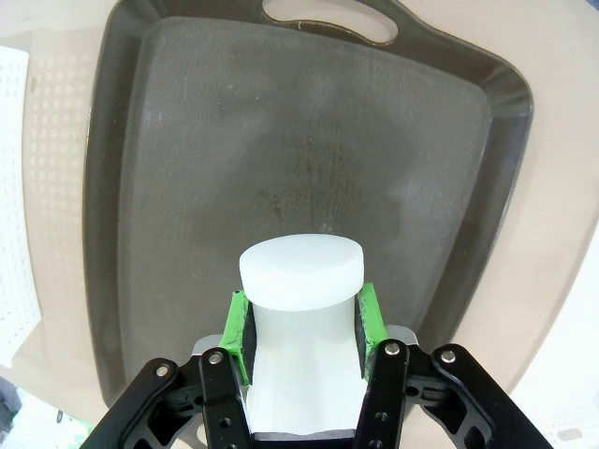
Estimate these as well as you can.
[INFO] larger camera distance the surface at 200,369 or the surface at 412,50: the surface at 412,50
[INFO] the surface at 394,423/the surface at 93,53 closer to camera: the surface at 394,423
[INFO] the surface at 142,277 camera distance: 0.247 meters
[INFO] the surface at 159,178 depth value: 0.220 meters
